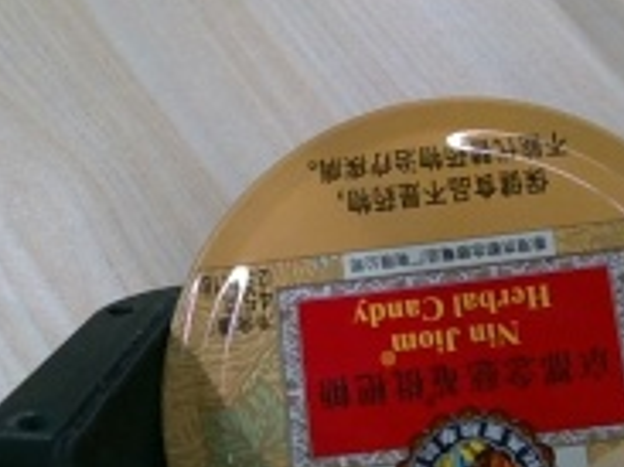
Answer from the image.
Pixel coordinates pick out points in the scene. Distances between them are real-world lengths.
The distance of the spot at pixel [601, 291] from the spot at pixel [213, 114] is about 10.6 cm.
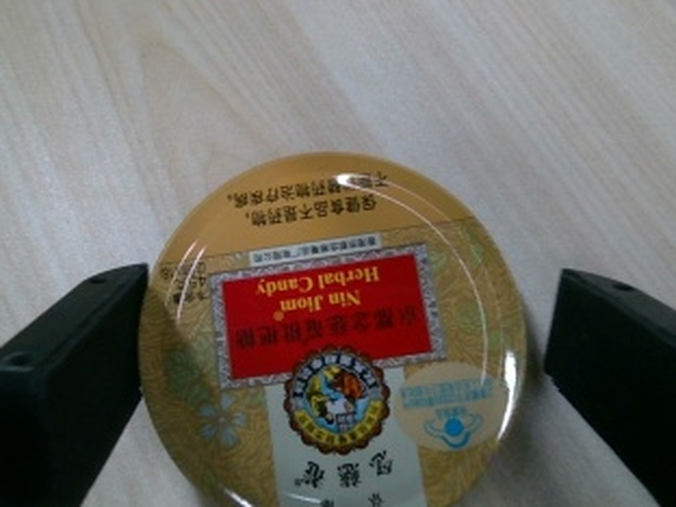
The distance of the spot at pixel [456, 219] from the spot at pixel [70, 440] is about 7.2 cm.
